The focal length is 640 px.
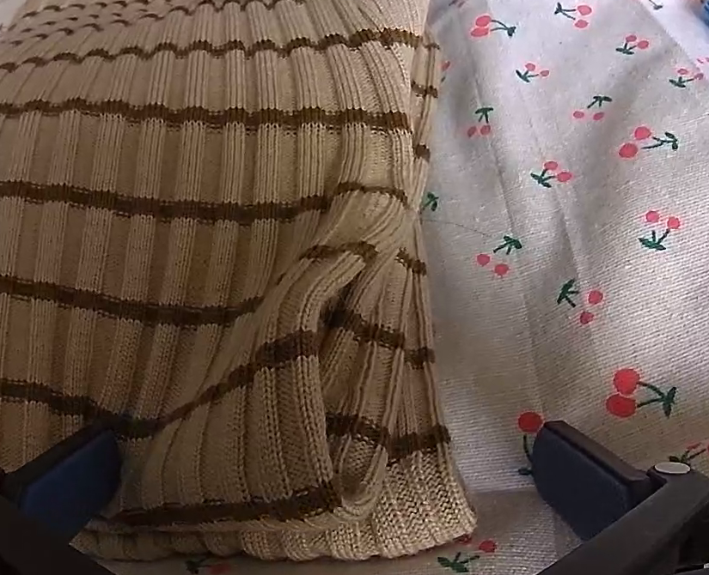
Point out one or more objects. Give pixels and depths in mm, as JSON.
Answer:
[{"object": "sweater", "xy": [155, 218], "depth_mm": 157}]

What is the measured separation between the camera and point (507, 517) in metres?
0.131

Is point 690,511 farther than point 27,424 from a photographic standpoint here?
No

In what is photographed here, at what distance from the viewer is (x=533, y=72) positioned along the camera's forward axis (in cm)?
22.3

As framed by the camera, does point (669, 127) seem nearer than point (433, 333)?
No

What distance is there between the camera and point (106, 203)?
0.157 metres

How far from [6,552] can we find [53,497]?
2.7cm

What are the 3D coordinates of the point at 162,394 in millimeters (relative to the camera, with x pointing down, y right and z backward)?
(26, -46, -147)

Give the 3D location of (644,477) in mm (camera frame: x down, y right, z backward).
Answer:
(29, 45, -88)

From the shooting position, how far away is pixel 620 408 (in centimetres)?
14.0

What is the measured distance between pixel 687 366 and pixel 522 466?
4.7cm

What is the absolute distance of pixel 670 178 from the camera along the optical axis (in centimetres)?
17.1

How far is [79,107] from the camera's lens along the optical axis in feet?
0.549

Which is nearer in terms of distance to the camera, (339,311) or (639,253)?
(339,311)

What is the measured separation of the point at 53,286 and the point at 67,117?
5.1 cm

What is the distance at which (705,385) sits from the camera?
134 mm

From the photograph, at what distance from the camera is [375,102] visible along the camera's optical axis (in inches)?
6.62

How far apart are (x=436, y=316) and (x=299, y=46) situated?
0.087 m
